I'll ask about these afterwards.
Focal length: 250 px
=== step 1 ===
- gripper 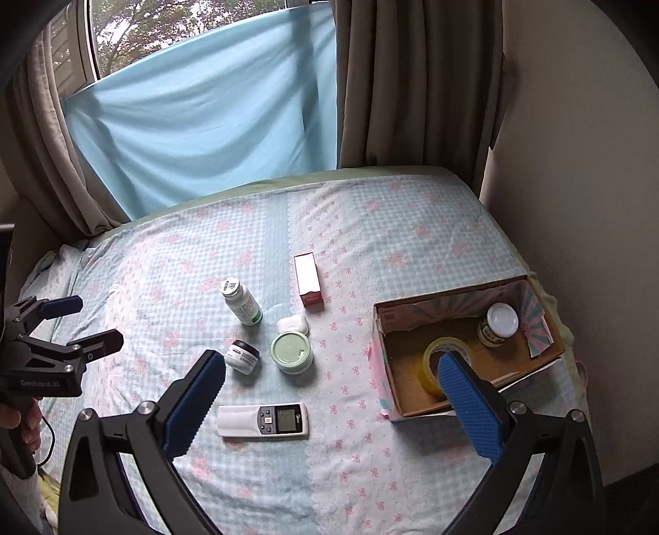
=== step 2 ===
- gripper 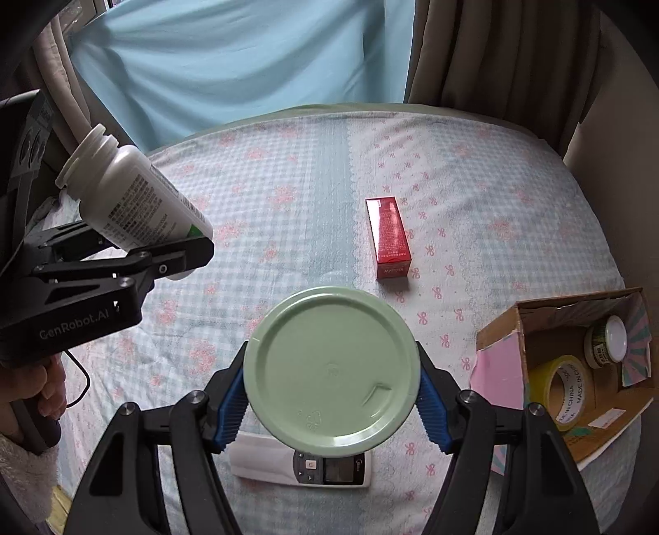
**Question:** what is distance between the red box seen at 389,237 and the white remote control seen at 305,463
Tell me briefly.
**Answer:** Straight line: 275mm.

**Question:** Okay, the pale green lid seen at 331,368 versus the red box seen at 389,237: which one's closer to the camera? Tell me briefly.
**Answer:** The pale green lid, I think.

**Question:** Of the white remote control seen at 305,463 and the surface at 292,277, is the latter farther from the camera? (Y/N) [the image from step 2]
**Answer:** Y

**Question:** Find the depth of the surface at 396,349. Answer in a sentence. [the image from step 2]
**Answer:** Its depth is about 92mm.

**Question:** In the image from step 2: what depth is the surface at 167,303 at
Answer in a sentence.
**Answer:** It's 329mm away.

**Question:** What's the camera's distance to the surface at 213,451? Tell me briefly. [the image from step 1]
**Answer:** 329mm from the camera.

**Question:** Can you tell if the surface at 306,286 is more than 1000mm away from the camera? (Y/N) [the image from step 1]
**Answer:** N

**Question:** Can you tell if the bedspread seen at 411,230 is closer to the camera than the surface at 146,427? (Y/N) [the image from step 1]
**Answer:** N

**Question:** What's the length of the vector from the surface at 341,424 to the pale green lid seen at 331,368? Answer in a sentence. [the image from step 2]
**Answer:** I'd say 22mm.

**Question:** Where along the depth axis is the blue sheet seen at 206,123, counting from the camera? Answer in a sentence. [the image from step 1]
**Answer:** The blue sheet seen at 206,123 sits about 762mm away.

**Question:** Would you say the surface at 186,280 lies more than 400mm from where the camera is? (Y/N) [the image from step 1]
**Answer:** Y

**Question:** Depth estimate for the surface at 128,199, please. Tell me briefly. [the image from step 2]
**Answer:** Somewhere near 87mm.

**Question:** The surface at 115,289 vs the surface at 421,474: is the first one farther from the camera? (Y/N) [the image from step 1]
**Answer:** Y

